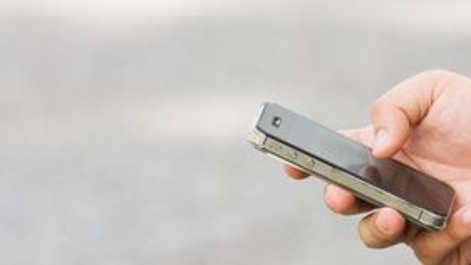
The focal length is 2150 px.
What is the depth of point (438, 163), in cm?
112.9
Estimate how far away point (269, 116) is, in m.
1.057
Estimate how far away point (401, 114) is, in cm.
109.5
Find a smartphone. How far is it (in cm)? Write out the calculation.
Location: (352, 166)
Opposite edges: (255, 121), (450, 212)
Span in pixels = √((450 − 255)² + (212 − 121)²) = 215 px
Physical span ≈ 10.6 cm
Distance = focal length × physical span ÷ span in pixels = 2150 × 10.6 ÷ 215 = 106.0 cm
